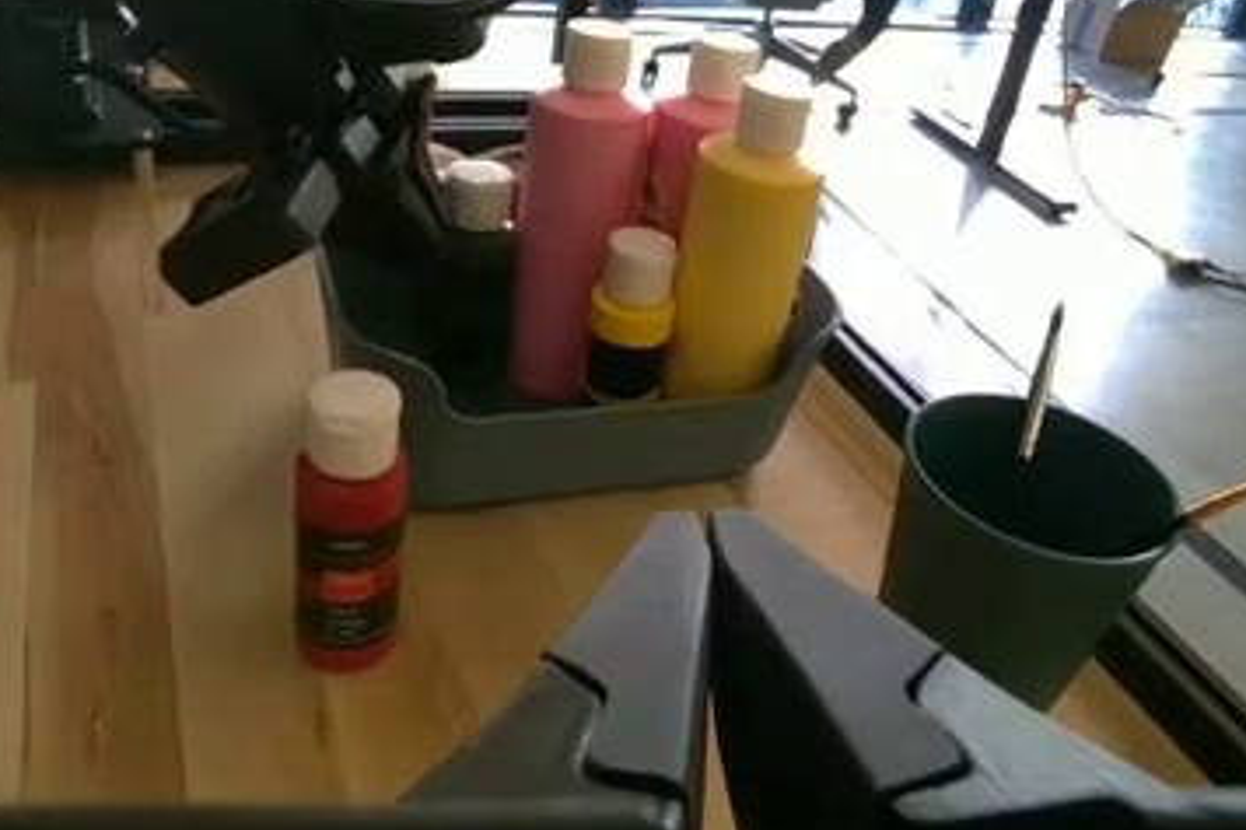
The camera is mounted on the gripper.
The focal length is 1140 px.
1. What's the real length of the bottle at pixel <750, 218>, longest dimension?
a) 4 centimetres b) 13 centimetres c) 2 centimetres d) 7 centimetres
b
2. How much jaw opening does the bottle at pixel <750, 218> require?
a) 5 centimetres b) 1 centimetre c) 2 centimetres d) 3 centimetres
a
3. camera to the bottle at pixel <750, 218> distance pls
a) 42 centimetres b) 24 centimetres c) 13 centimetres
a
